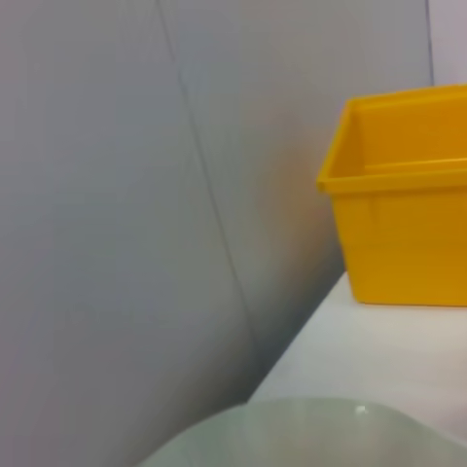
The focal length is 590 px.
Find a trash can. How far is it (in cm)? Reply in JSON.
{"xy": [412, 213], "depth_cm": 39.9}
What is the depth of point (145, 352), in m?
0.378
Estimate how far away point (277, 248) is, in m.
0.484
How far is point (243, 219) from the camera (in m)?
0.443
